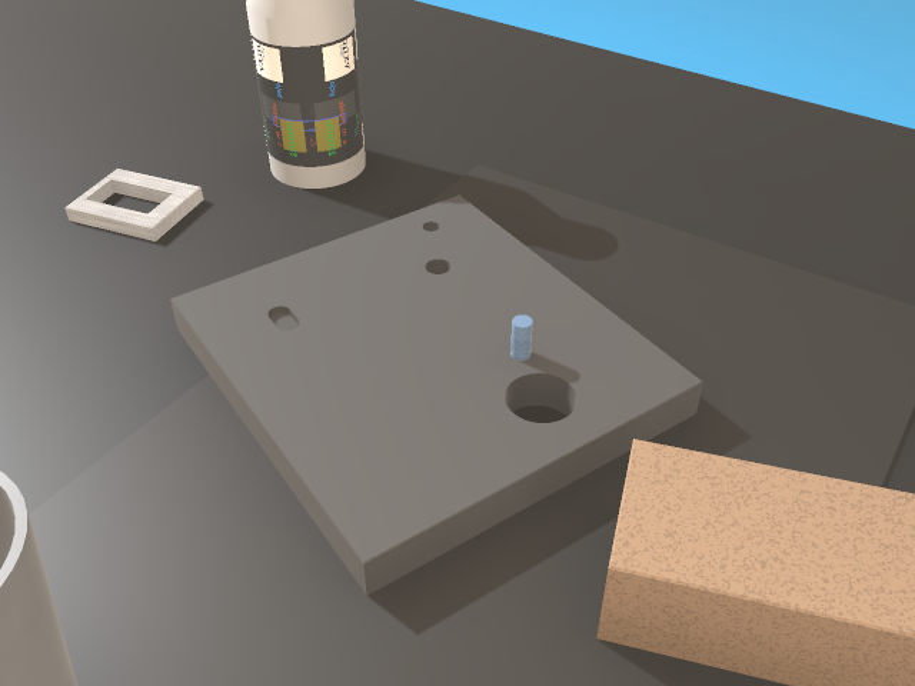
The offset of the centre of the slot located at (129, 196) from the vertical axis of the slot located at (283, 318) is 17.1cm.
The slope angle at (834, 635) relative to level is 90°.
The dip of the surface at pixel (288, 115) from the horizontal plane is 90°.
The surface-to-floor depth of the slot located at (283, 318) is 0.4cm.
